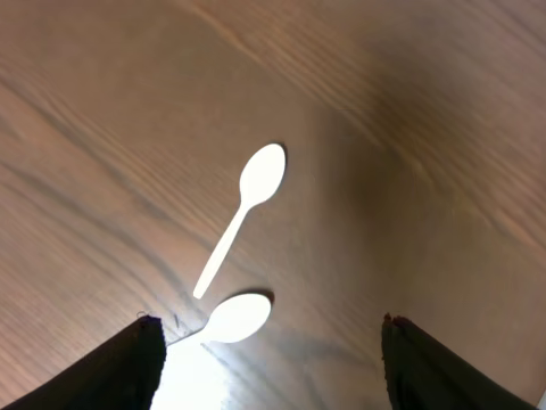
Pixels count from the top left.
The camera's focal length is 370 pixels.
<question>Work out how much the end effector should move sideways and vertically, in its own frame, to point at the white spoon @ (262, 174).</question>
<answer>0.01 meters to the left; 0.06 meters down</answer>
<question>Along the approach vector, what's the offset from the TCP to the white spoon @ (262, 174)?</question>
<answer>0.28 meters</answer>
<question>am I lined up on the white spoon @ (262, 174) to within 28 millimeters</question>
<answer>nope</answer>
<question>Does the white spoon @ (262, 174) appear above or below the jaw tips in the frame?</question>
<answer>above</answer>
